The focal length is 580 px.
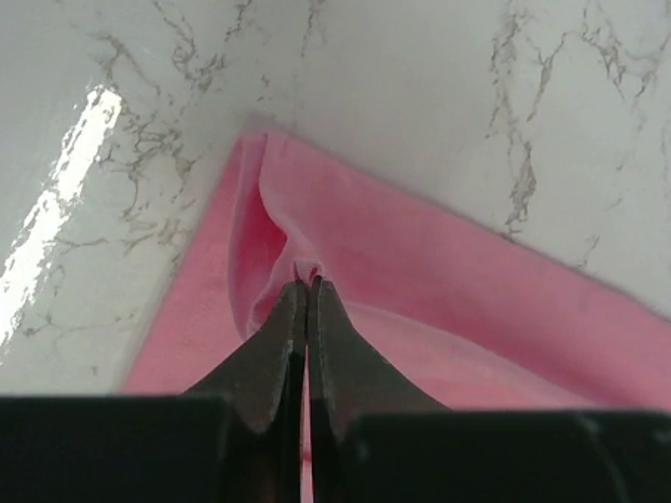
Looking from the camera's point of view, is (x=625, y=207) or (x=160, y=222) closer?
(x=160, y=222)

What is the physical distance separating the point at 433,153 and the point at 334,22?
6.5cm

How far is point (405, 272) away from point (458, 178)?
45mm

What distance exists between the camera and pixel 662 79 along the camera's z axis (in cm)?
25.4

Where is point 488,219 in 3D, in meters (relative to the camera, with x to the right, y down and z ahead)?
(0.065, -0.014, 0.251)

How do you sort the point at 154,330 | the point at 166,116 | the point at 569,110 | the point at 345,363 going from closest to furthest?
the point at 345,363, the point at 166,116, the point at 154,330, the point at 569,110

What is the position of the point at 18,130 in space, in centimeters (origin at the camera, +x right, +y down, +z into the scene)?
(-10.8, -4.1, 19.2)

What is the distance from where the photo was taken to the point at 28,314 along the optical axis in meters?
0.21

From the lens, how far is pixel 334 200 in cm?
22.8

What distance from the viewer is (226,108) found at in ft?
0.68

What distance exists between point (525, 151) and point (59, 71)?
0.602ft

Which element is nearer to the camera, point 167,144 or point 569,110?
point 167,144

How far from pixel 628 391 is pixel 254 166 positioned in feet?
0.72

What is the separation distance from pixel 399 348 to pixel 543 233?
0.08 metres

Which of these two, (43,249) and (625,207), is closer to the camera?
(43,249)

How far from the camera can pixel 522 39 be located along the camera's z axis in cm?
23.1

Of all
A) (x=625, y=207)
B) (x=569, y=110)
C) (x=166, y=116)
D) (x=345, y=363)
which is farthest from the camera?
(x=625, y=207)

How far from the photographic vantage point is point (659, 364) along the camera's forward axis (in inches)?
11.74

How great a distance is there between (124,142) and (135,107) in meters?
0.01

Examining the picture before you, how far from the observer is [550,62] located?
0.24 meters

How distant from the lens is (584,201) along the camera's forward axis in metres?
0.26

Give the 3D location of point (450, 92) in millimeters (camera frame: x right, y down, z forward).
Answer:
(45, -63, 229)

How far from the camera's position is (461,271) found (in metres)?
0.25
